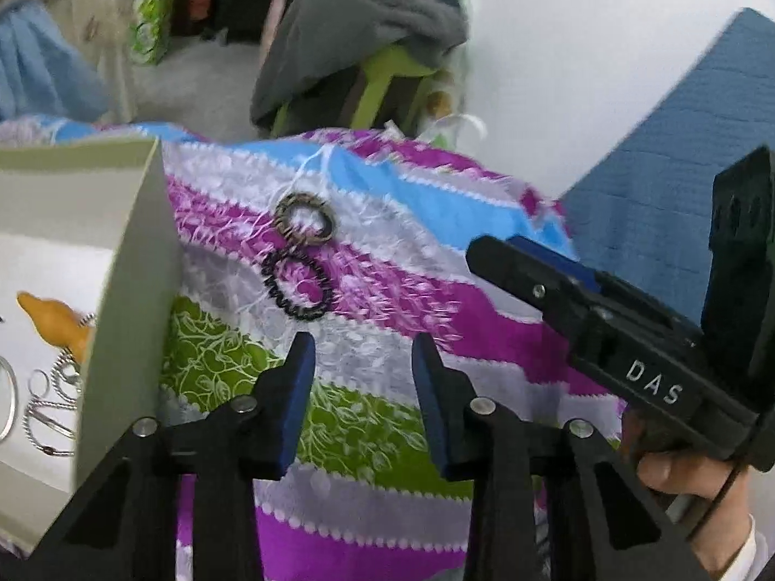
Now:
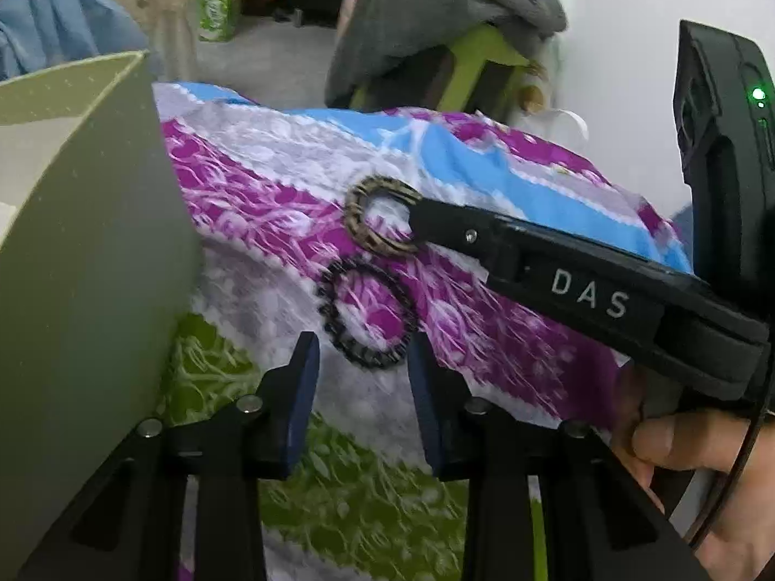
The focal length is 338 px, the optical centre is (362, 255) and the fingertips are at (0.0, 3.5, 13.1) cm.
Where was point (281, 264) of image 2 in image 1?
[238, 257]
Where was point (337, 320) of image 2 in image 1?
[277, 290]
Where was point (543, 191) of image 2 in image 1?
[428, 189]
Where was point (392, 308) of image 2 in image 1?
[313, 281]
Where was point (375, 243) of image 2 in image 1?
[298, 239]
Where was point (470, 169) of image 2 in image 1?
[367, 179]
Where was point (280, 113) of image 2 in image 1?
[223, 149]
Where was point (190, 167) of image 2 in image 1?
[168, 198]
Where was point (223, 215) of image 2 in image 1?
[196, 229]
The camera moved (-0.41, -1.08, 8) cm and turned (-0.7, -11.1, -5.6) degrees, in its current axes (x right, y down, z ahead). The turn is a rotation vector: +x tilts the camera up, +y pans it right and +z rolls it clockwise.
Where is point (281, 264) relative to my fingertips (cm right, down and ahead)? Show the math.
In image 1: (238, 257)
Lens distortion: too large to triangulate
Depth by eye: about 14.1 cm
Right of the camera = (x - centre x) * depth / focal length = (281 - 362) * 14.1 / 338 = -3.4 cm
Down from the camera = (y - centre y) * depth / focal length = (264 - 255) * 14.1 / 338 = 0.4 cm
Offset = (right, down, depth) - fingertips = (-3.4, 0.4, 14.1) - (0.0, 3.5, 13.1) = (-3.4, -3.1, 1.0) cm
Between the fingers? no
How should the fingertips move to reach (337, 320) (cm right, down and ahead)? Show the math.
In image 1: (277, 290)
Lens distortion: small
Corrected for the turn = (277, 290) rotated by (0.7, 11.1, 5.6) degrees = (341, 280)
Disparity in y = 280 - 320 = -40 px
Pixels from centre = 280 - 255 = 25 px
Depth = (focal length * move down - pixels from centre * move ahead) / disparity = (338 * (-1.08) - 25 * 8) / (-40) = (-365.04 - 200) / (-40) = -565.04 / (-40) = 14.1 cm
Right of the camera = (x - centre x) * depth / focal length = (337 - 362) * 14.1 / 338 = -1.0 cm
Down from the camera = (y - centre y) * depth / focal length = (320 - 255) * 14.1 / 338 = 2.7 cm
Offset = (right, down, depth) - fingertips = (-1.0, 2.7, 14.1) - (0.0, 3.5, 13.1) = (-1.0, -0.8, 1.0) cm
Between the fingers? maybe
